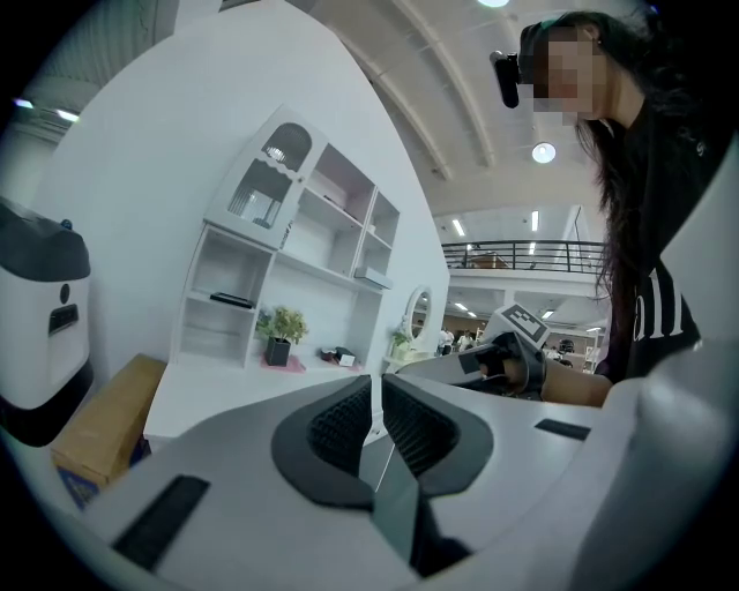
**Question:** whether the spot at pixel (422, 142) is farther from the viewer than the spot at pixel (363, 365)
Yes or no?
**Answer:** yes

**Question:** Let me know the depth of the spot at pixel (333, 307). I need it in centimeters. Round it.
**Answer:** 121 centimetres

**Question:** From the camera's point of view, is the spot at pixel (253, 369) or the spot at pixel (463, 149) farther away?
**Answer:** the spot at pixel (463, 149)

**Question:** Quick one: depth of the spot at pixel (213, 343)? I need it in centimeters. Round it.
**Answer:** 67 centimetres

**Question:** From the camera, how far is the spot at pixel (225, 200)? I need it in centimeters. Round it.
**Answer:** 49 centimetres

